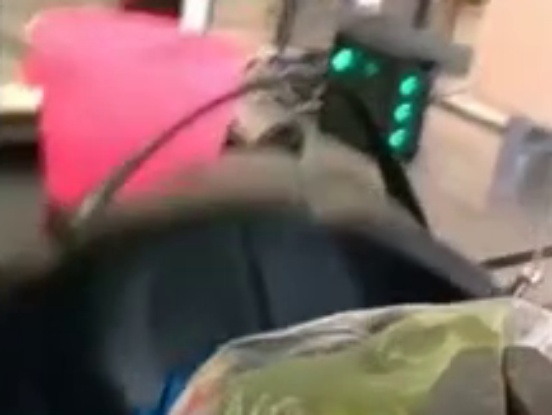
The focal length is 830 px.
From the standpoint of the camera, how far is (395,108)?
3622 mm

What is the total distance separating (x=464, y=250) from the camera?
2854mm

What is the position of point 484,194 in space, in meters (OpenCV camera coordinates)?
(0.900, -0.056, 3.460)

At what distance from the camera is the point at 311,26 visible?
4344mm

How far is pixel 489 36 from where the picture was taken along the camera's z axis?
0.342 meters

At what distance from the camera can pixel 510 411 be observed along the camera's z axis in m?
0.083

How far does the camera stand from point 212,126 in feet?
1.893

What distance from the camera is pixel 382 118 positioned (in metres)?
3.654

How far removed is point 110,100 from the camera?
54.1 centimetres

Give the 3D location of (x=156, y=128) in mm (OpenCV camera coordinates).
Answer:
(-73, -50, 551)

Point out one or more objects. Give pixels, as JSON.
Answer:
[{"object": "green-and-clear wrapped candy", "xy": [321, 398]}]

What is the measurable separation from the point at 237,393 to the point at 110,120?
0.433 m
